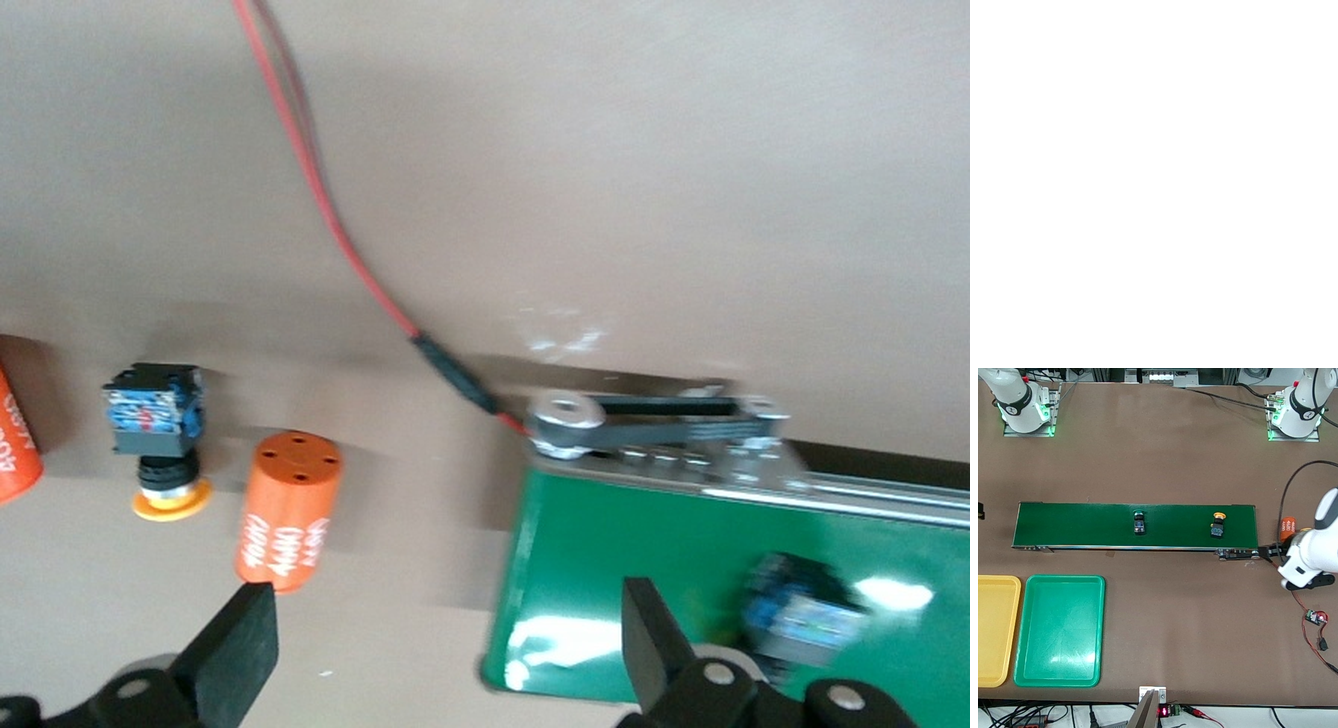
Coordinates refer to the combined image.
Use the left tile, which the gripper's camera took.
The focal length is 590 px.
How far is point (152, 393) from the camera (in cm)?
28.2
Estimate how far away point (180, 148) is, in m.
0.254
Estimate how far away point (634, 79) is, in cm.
24.3
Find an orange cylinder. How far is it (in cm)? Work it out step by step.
Pixel: (289, 509)
Endpoints: (244, 501), (330, 522)
Size in the image = sqrt((330 - 244)^2 + (522 - 501)^2) = 89 px
True size ≈ 4.5 cm
Distance = focal length * true size / size in the image = 590 * 4.5 / 89 = 29.8 cm
